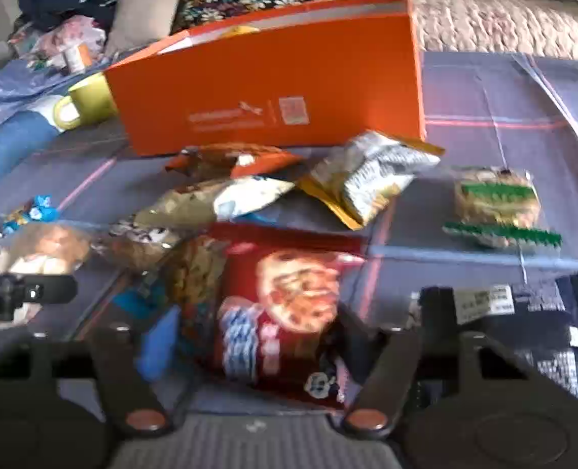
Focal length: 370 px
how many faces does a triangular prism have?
five faces

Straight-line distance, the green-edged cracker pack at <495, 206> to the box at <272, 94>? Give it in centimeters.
roughly 19 cm

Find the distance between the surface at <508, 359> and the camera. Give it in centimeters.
roughly 7 cm

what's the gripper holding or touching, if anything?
seems to be around a red packet

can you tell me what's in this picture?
a dark gripper is reaching toward a bunch of wrapped snack packets on a dark striped cloth, with an open orange box behind them.

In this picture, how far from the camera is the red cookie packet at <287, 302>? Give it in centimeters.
roughly 13 cm

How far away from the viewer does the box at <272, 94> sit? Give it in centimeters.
roughly 29 cm

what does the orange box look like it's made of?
it looks like it's made of cardboard.

